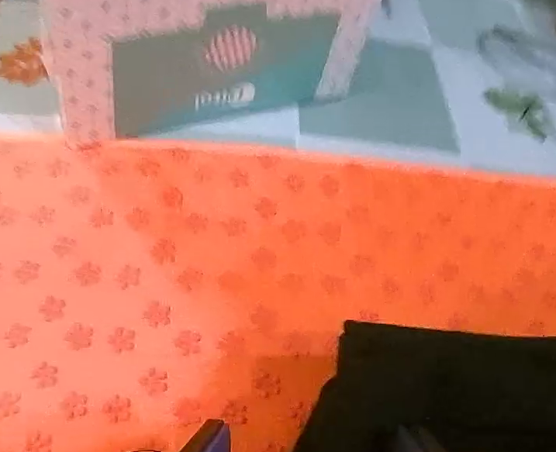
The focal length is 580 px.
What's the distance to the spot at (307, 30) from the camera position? 0.283 metres
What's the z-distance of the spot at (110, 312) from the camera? 0.238 metres
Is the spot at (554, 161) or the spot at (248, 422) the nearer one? the spot at (248, 422)
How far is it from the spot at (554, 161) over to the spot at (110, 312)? 0.285 metres
